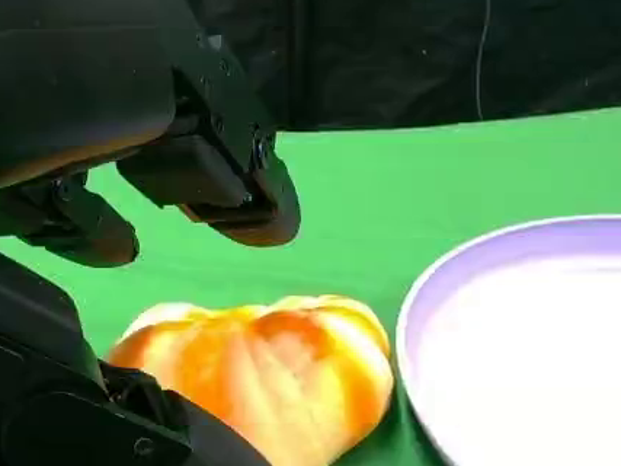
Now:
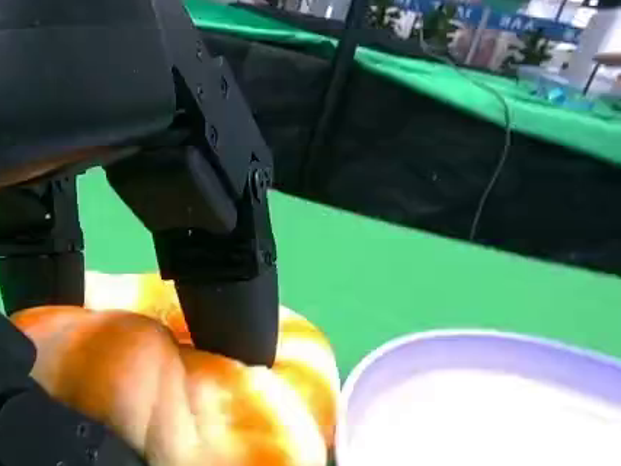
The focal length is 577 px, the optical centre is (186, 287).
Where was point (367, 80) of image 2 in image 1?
out of view
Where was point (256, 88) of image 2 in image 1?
[220, 24]
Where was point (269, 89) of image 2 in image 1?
[234, 21]
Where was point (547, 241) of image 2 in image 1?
[556, 76]
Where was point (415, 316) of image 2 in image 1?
[446, 224]
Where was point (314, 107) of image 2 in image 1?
[283, 23]
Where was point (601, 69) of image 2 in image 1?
out of view
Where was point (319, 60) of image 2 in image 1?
out of view
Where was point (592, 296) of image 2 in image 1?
[614, 137]
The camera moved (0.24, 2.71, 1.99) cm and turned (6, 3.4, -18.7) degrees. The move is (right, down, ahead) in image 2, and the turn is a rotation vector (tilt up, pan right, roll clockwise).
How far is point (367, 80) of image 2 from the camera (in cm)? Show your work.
Match in image 1: out of view, so can't triangulate
Depth ≈ 73.6 cm
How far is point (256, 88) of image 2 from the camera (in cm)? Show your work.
Match in image 1: (220, 24)
Lens distortion: small
Corrected for the turn = (220, 24) rotated by (-6, -3.4, 18.7) degrees = (255, 112)
Parallax in y = 112 − 88 = 24 px
Pixels from centre = 112 − 287 = -175 px
Depth = (focal length × move down − pixels from centre × move ahead) / parallax = (577 × 2.71 − (-175) × 1.99) / 24 = (1563.67 − (-348.25)) / 24 = 1911.92 / 24 = 79.7 cm
